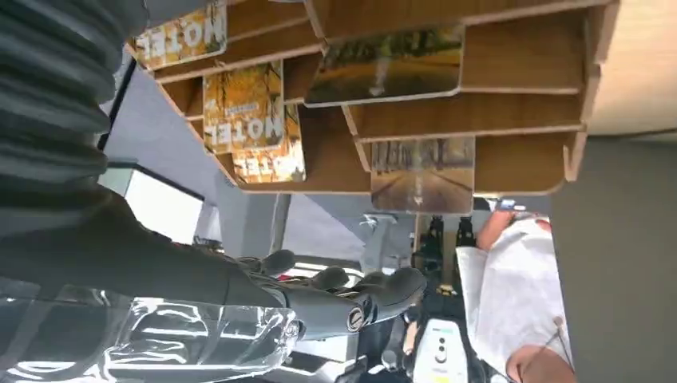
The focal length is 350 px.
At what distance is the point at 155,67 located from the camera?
0.512 feet

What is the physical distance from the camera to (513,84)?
0.14 metres

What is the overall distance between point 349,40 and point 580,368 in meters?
0.26

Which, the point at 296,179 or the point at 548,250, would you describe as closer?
the point at 296,179

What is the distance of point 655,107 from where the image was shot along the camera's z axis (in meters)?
0.30

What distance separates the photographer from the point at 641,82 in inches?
10.88

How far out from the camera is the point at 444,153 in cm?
17.9

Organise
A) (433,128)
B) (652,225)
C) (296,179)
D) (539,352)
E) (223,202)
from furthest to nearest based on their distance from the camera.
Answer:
1. (223,202)
2. (539,352)
3. (652,225)
4. (296,179)
5. (433,128)

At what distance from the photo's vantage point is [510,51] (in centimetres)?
14.7

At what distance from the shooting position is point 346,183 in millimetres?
208

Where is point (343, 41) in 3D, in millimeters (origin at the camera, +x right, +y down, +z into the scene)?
(2, -62, 140)

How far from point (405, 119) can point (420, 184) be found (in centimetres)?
3.6

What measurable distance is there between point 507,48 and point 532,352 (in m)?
1.02

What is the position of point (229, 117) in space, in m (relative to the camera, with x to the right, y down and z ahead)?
(-0.059, -0.042, 0.187)

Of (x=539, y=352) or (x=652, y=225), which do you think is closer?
(x=652, y=225)

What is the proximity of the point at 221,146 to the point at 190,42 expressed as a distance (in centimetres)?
5.5

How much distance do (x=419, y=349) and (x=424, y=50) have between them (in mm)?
2030

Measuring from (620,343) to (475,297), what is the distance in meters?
0.89

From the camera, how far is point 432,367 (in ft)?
6.09

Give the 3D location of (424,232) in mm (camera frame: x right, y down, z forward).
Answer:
(585, 264, 2384)

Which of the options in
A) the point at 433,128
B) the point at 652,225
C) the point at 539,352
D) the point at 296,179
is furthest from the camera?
the point at 539,352

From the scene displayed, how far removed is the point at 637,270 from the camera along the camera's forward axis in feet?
0.89

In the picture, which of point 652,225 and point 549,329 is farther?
point 549,329
